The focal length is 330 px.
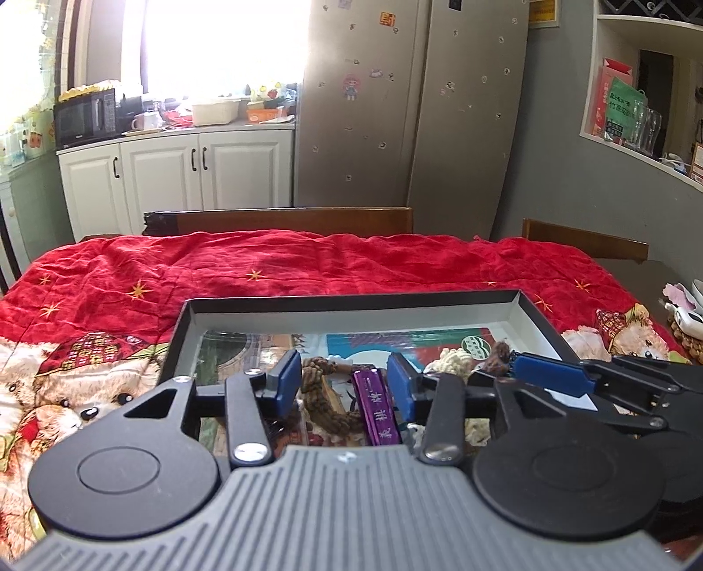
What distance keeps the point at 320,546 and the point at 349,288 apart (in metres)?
0.310

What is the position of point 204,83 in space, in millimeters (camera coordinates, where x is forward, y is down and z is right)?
(1553, -1164, -852)

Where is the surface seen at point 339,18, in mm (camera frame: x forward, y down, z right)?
(875, -909, -30)

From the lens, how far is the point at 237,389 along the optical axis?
0.091 meters

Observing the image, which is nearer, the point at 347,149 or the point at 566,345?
the point at 566,345

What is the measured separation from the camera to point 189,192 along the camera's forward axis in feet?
4.816

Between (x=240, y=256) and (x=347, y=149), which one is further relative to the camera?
(x=347, y=149)

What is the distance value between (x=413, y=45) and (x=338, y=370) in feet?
3.973

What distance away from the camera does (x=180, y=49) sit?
1411 mm

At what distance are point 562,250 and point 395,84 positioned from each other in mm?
889

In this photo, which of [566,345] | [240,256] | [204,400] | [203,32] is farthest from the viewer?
[203,32]

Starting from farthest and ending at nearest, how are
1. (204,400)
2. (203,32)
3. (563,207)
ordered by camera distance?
(203,32) > (563,207) > (204,400)

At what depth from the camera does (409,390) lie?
101 mm

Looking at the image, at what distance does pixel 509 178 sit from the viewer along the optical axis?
1365 mm

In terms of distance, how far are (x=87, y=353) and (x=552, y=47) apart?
1672mm

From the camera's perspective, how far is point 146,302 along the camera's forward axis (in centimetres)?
28.8

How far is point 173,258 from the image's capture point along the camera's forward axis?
1.196ft

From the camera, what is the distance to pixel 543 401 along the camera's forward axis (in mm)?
76

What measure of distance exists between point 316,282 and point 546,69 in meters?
1.412

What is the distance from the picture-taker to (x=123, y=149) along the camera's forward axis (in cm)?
126.1

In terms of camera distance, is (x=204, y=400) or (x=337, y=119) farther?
(x=337, y=119)

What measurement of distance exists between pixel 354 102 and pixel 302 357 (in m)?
1.073

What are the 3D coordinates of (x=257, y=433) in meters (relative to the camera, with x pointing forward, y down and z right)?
(0.068, 0.036, -0.021)
